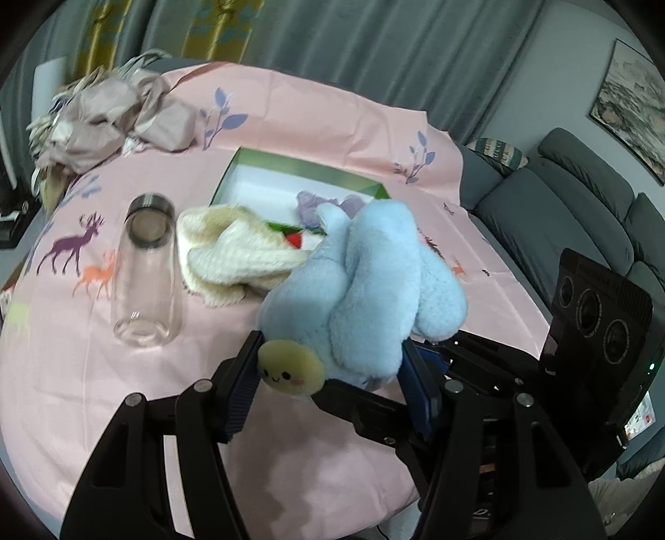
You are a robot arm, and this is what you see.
(1) Need depth of the spot at (x=353, y=324) from the camera.
(A) 15.2 cm (B) 8.9 cm
Solution: B
(2) Which is closest to the camera between the spot at (x=302, y=285) and the spot at (x=156, y=246)?
(A) the spot at (x=302, y=285) (B) the spot at (x=156, y=246)
Solution: A
(3) Is it the spot at (x=253, y=95) or the spot at (x=315, y=371) that's farther from the camera?
(A) the spot at (x=315, y=371) (B) the spot at (x=253, y=95)
Solution: B
(4) What distance separates the spot at (x=315, y=371) from the spot at (x=302, y=285)?
(A) 3.4 cm (B) 7.2 cm
Solution: A
(5) What's the distance to the spot at (x=432, y=316) from the camera position?
(A) 31.7 cm (B) 10.1 cm (C) 17.9 cm (D) 5.7 cm
Solution: B
